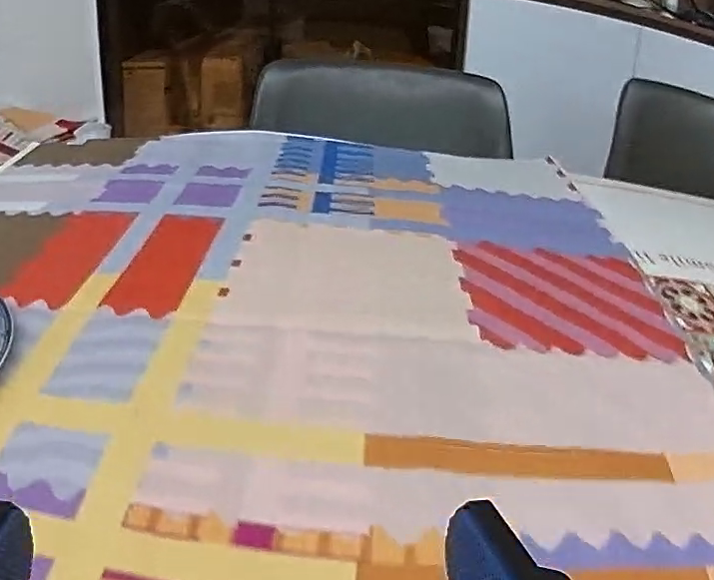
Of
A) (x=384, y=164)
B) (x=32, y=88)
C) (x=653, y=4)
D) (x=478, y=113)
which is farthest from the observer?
(x=32, y=88)

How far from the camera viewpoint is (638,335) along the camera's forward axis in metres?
0.468

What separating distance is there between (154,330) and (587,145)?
117.4 centimetres

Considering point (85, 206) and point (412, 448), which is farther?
point (85, 206)

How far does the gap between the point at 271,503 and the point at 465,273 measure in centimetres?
29.7

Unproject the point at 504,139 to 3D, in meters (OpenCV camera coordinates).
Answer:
(0.219, -0.217, 0.862)

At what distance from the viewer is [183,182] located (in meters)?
0.663

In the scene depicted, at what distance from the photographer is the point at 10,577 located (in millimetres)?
87

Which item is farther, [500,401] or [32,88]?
[32,88]

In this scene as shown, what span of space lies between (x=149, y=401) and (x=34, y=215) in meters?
0.335

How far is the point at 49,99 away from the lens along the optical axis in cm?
165.3

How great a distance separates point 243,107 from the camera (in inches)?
58.40

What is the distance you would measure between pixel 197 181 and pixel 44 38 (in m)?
1.314

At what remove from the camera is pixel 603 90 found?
124.5 cm

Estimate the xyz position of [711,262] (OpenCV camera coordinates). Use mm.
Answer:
(413, -39, 628)

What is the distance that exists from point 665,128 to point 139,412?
0.960 meters

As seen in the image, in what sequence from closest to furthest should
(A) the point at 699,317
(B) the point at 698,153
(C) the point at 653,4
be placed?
(A) the point at 699,317, (B) the point at 698,153, (C) the point at 653,4

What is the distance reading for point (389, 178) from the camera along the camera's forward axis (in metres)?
0.716

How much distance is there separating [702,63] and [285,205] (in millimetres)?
1142

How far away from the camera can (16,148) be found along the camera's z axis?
1.401 meters

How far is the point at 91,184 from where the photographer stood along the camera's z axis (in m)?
0.647

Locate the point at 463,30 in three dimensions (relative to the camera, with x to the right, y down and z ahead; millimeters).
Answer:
(244, -548, 1221)

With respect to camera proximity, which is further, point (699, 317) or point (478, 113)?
point (478, 113)
